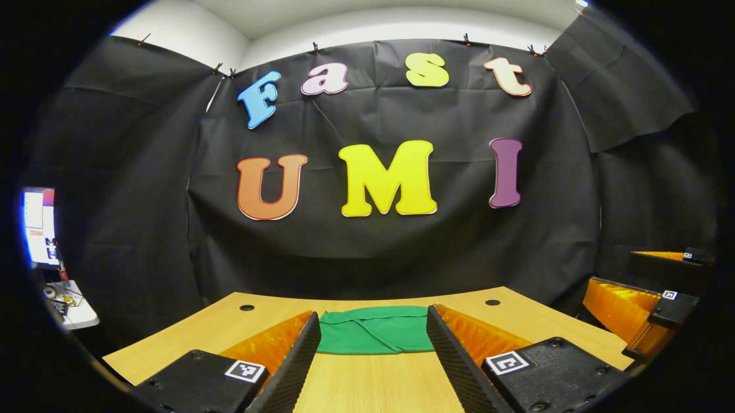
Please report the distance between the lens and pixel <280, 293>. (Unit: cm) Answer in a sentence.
Pixel <280, 293> is at a depth of 68.7 centimetres.
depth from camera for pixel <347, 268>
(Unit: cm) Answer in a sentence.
The estimated depth of pixel <347, 268> from the camera is 68.1 centimetres.
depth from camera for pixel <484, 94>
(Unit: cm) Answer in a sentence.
The depth of pixel <484, 94> is 62.4 centimetres.
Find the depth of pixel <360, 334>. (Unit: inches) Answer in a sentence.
Pixel <360, 334> is at a depth of 16.6 inches.
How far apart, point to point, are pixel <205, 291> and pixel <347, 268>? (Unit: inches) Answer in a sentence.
Pixel <205, 291> and pixel <347, 268> sit about 25.6 inches from each other.
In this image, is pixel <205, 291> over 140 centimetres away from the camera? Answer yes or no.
No.
